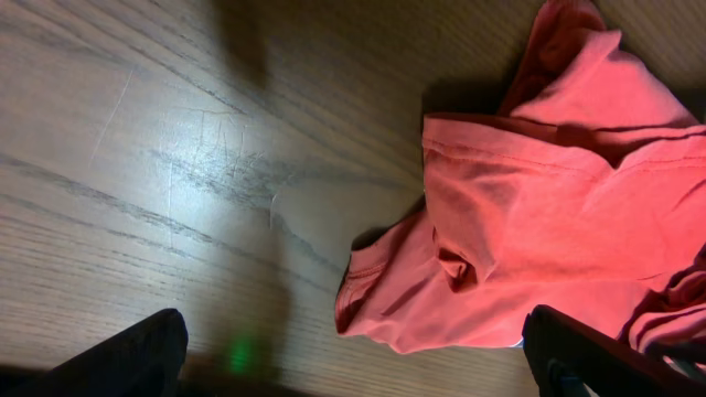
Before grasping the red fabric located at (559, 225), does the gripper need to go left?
No.
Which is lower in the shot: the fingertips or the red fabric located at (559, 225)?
The fingertips.
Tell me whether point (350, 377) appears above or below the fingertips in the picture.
Below.
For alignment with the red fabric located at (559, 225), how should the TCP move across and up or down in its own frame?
13.2 cm to the right; 4.3 cm down.
